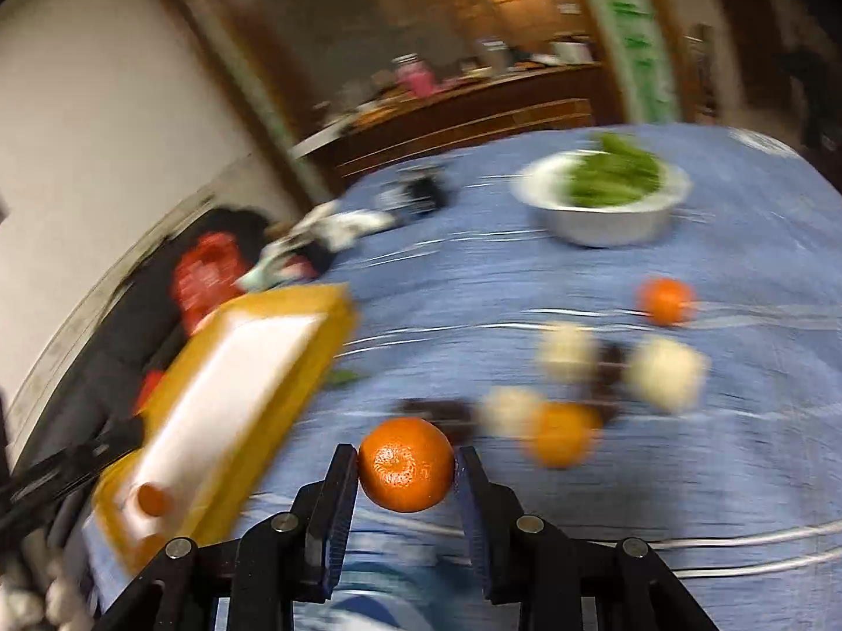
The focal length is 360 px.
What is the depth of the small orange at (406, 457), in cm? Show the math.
True size ≈ 3.5 cm
Edges: (406, 417), (406, 512)
Size in pixels = 512 - 417 = 95 px
Depth = focal length * true size / size in pixels = 360 * 3.5 / 95 = 13.3 cm
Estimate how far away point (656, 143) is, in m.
0.331
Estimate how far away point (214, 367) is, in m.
0.410
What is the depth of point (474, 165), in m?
0.484
